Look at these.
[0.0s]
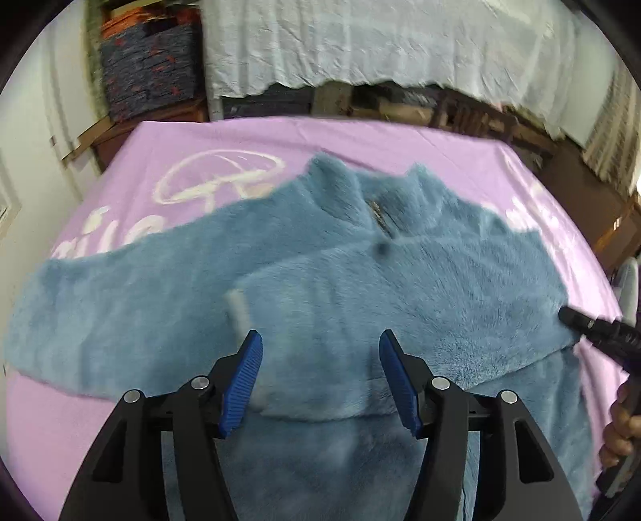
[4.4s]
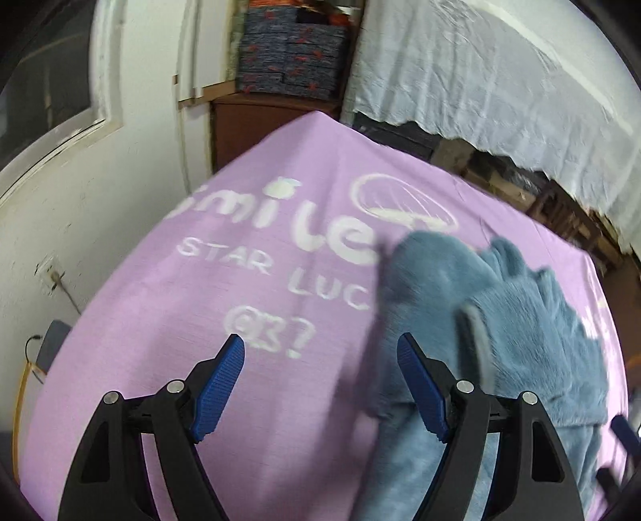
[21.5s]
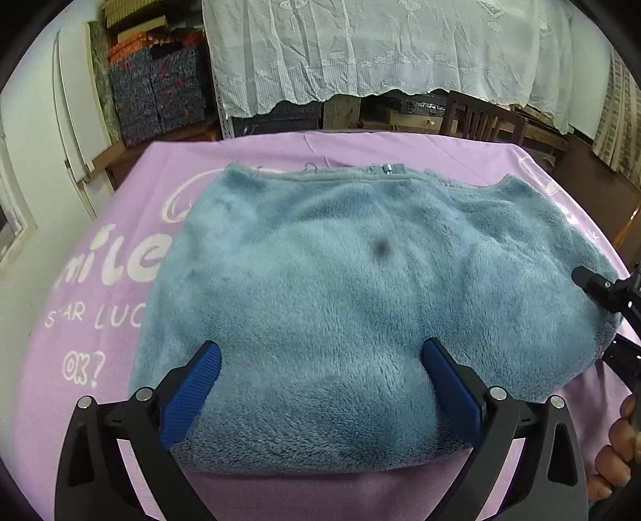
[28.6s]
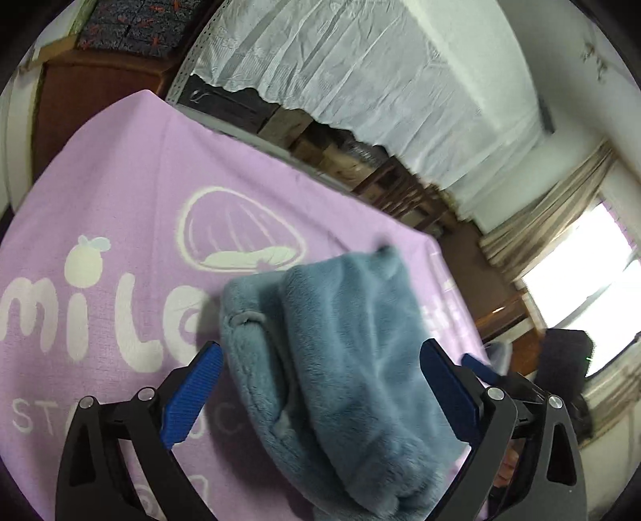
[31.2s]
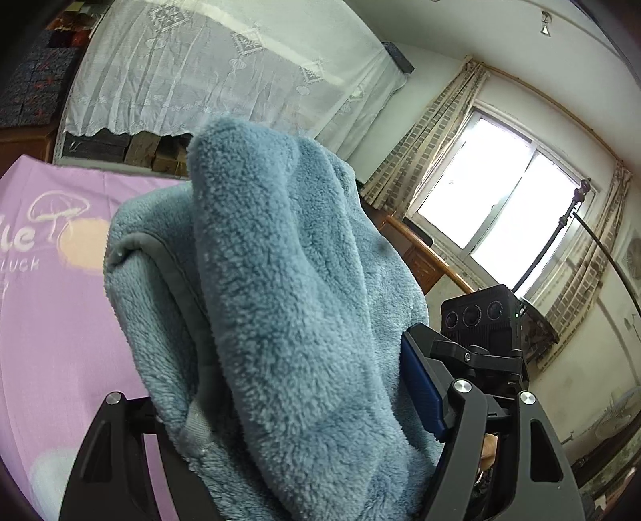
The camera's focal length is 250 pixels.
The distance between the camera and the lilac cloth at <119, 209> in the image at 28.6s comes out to fifteen centimetres.
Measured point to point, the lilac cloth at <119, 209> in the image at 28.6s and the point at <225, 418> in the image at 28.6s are eighteen centimetres apart.
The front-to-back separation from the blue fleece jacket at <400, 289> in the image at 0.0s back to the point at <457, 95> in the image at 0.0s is fifty centimetres.
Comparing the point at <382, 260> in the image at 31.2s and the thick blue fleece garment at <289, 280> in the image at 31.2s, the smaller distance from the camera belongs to the thick blue fleece garment at <289, 280> in the image at 31.2s.
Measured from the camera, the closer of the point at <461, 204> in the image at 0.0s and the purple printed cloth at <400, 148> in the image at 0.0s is the point at <461, 204> in the image at 0.0s.
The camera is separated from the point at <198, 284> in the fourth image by nineteen centimetres.
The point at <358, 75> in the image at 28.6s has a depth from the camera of sixty-nine centimetres.
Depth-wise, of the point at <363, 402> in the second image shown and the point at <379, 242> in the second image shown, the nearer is the point at <363, 402> in the second image shown.
